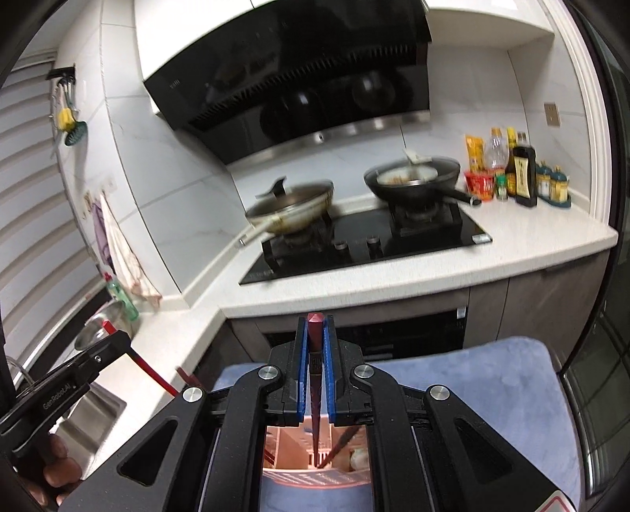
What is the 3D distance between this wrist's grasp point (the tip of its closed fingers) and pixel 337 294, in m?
0.445

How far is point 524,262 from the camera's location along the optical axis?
1.422 ft

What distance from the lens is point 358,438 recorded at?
237mm

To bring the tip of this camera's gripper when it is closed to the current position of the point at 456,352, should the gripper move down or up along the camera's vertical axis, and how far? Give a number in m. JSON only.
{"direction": "down", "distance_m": 0.125}

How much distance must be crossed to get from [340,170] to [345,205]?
156 millimetres

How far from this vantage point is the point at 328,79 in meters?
0.648

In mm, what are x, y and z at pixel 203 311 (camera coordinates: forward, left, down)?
(672, 341, 140)

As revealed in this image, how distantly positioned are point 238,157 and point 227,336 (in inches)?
28.72

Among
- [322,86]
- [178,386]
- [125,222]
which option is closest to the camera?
[178,386]

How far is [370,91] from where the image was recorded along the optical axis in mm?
682

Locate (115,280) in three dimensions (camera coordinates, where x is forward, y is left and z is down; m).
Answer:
(0.721, 0.796, 0.060)

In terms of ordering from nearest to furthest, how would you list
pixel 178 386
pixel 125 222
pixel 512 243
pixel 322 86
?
pixel 178 386
pixel 512 243
pixel 125 222
pixel 322 86

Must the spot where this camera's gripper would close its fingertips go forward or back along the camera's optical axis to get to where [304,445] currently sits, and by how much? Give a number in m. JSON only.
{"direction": "forward", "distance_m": 0.126}

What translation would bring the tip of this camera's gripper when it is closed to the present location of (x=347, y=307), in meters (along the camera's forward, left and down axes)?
(0.469, -0.074, 0.068)

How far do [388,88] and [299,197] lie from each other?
51.1cm

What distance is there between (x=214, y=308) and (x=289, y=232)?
0.336 meters

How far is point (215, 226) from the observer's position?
0.921 m

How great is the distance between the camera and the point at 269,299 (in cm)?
63.1

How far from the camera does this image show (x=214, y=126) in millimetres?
780

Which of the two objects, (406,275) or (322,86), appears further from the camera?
(322,86)

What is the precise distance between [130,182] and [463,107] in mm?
1250

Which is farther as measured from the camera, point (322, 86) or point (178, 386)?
point (322, 86)

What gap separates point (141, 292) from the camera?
0.657 m

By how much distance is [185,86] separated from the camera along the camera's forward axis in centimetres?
54.8

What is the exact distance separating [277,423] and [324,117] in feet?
3.091

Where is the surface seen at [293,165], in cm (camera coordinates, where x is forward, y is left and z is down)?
(100.9, 10.0, -43.7)
